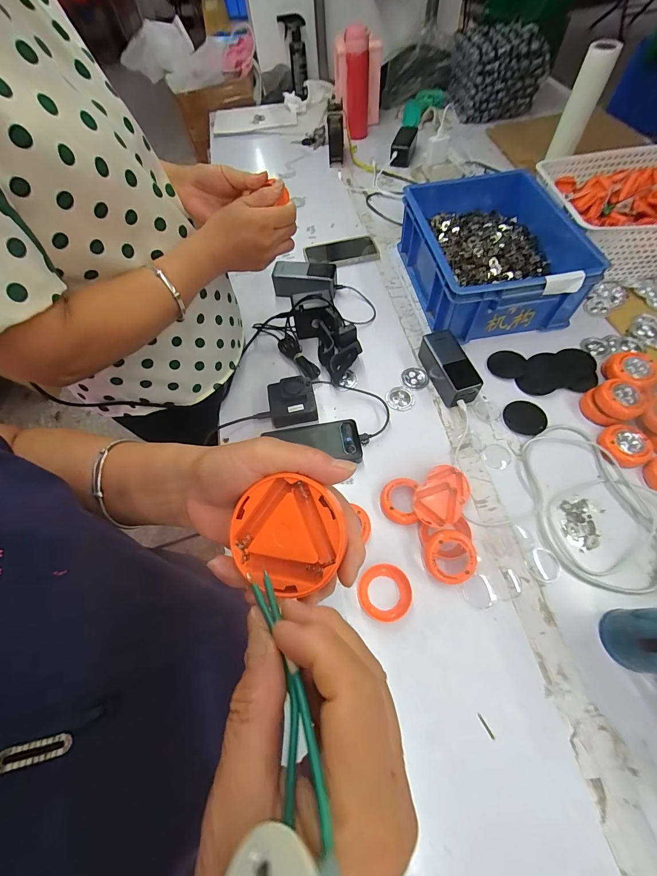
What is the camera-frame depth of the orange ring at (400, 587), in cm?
43.8
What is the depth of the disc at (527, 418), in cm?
55.9
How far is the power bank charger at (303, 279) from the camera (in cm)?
71.4
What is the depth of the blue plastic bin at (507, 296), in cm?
67.6
